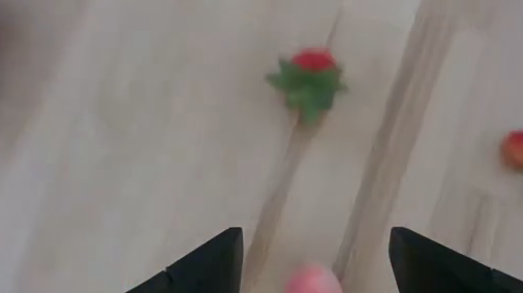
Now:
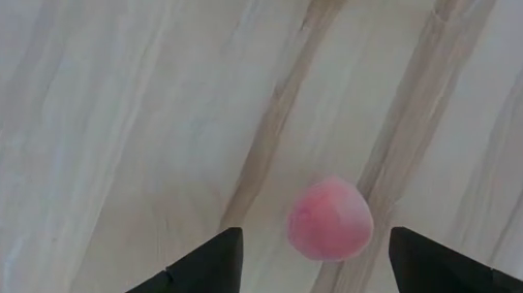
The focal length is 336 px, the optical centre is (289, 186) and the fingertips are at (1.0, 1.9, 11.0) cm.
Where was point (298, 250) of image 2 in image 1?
out of view
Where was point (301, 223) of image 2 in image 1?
out of view
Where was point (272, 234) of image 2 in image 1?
out of view
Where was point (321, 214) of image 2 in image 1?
[304, 288]
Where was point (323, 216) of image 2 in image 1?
[305, 290]
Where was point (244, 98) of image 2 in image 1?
[247, 203]
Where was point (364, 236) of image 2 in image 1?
out of view
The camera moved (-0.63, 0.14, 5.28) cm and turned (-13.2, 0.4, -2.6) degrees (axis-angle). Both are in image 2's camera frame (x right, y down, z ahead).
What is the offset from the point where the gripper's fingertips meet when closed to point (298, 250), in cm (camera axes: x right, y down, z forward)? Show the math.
Match in image 1: out of view, so can't triangulate
Estimated depth: about 13.4 cm
Right of the camera = (x - centre x) * depth / focal length = (298 - 289) * 13.4 / 336 = 0.4 cm
Down from the camera = (y - centre y) * depth / focal length = (250 - 186) * 13.4 / 336 = 2.6 cm
Offset = (right, down, depth) - fingertips = (0.4, 2.6, 13.4) - (1.0, 1.9, 11.0) = (-0.6, 0.7, 2.4) cm
Between the fingers? no
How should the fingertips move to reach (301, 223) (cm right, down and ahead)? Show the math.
Match in image 1: out of view, so can't triangulate
Estimated depth: about 12.3 cm
Right of the camera = (x - centre x) * depth / focal length = (301 - 289) * 12.3 / 336 = 0.4 cm
Down from the camera = (y - centre y) * depth / focal length = (223 - 186) * 12.3 / 336 = 1.4 cm
Offset = (right, down, depth) - fingertips = (0.4, 1.4, 12.3) - (1.0, 1.9, 11.0) = (-0.6, -0.5, 1.3) cm
Between the fingers? maybe
